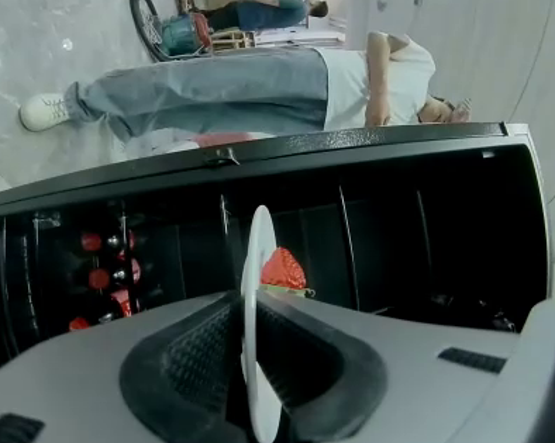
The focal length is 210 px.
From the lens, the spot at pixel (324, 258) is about 48.7 cm away.
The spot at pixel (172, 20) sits 99.1 cm from the camera.
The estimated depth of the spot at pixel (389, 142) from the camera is 19.0 cm.
